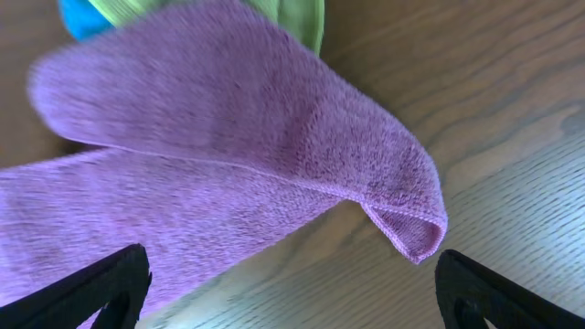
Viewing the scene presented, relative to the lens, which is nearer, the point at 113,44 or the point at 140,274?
the point at 140,274

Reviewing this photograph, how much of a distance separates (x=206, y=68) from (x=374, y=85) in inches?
4.40

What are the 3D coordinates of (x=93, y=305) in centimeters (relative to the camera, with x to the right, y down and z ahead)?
(-4.7, 3.4, 7.0)

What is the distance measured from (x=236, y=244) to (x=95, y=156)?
0.086 m

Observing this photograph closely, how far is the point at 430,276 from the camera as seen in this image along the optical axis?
199 millimetres

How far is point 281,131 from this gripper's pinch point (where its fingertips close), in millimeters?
81

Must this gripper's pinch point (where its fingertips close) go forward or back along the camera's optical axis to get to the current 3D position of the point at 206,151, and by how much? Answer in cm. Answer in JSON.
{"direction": "forward", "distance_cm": 5.6}

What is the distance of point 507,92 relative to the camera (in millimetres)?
209

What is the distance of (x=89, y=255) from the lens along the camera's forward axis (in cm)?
14.9

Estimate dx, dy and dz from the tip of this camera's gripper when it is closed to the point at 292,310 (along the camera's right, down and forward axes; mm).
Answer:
(2, 60, 95)

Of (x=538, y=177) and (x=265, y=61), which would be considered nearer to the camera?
(x=265, y=61)

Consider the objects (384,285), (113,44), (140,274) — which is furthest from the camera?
(384,285)

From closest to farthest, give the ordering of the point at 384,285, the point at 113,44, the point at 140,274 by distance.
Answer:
the point at 140,274, the point at 113,44, the point at 384,285

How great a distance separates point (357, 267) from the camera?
194mm

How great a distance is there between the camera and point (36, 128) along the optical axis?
0.177 metres

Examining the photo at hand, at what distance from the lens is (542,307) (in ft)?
0.198

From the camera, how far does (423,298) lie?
198 millimetres

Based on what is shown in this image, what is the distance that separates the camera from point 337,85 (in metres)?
0.157

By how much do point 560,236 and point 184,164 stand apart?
10.18 inches

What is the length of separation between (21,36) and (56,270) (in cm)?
14.2

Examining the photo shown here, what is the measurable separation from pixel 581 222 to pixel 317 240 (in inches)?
7.57

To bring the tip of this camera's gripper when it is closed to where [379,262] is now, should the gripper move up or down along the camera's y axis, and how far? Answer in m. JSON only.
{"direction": "down", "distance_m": 0.031}

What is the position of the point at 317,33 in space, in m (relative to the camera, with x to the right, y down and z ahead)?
(0.017, -0.078, 0.177)

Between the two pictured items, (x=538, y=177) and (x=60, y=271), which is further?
(x=538, y=177)

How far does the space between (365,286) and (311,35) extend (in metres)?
0.163

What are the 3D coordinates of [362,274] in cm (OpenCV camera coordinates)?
(4.8, 7.3, 19.4)

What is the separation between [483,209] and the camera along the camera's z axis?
204mm
